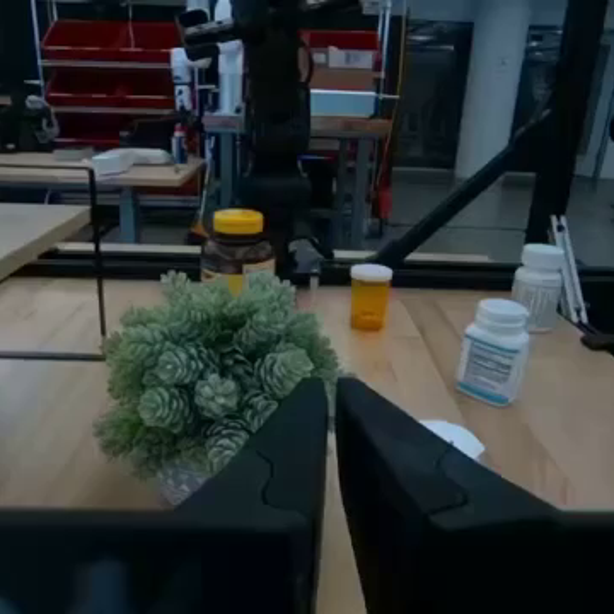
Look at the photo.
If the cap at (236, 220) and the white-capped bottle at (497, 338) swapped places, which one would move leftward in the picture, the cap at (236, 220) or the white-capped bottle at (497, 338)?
the white-capped bottle
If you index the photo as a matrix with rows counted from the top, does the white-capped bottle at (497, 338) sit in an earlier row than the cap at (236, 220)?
no
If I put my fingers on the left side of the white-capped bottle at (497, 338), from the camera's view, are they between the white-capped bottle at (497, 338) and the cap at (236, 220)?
yes
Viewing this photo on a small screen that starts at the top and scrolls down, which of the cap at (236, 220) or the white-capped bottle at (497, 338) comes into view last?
the white-capped bottle
